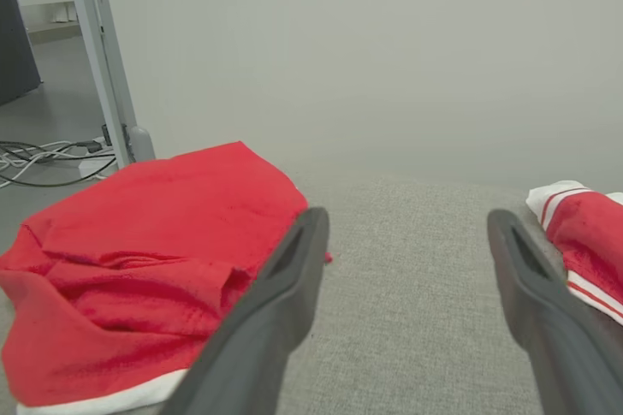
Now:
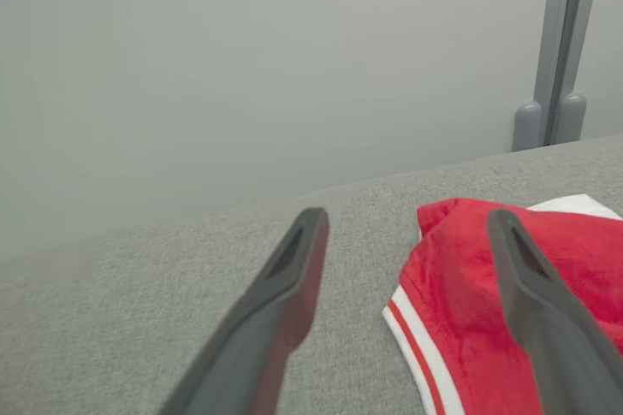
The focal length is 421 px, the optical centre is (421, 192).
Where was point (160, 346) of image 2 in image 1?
[384, 214]
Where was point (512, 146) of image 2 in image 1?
hidden
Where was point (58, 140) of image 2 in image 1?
[286, 122]
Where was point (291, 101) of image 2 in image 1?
[450, 137]
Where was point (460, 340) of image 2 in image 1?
[564, 251]
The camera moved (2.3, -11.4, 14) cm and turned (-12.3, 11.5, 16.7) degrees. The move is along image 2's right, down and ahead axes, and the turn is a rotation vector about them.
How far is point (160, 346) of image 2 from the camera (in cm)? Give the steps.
Match in image 1: (384, 214)
Lens distortion: small
With the camera's turn undone = (384, 214) rotated by (12.3, -11.5, -16.7) degrees = (291, 146)
Disparity in y = 146 - 346 = -200 px
Pixels from centre = 146 - 192 = -46 px
Depth = (focal length * move down - pixels from centre * move ahead) / disparity = (421 * (-11.4) - (-46) * 14) / (-200) = (-4799.4 - (-644)) / (-200) = -4155.4 / (-200) = 20.8 cm
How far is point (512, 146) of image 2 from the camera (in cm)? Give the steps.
Match in image 1: hidden, so can't triangulate
Estimated depth ~ 61.2 cm
